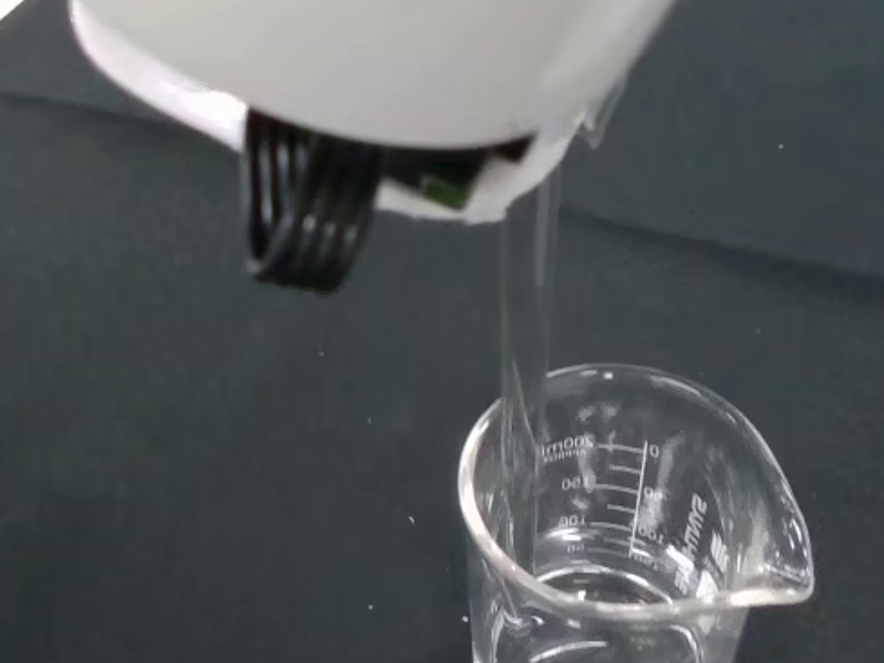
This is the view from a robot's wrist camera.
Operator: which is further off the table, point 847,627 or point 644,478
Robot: point 644,478
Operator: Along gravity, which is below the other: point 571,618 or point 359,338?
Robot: point 359,338
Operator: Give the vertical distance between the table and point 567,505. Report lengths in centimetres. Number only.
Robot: 5.0
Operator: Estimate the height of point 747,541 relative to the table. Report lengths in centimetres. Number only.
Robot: 7.6
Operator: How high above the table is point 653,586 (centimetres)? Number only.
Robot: 2.3
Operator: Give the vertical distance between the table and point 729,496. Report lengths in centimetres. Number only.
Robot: 7.7
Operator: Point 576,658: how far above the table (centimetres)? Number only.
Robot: 7.0
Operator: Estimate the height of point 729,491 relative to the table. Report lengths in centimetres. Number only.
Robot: 7.8
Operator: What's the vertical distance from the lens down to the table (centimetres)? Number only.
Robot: 28.8
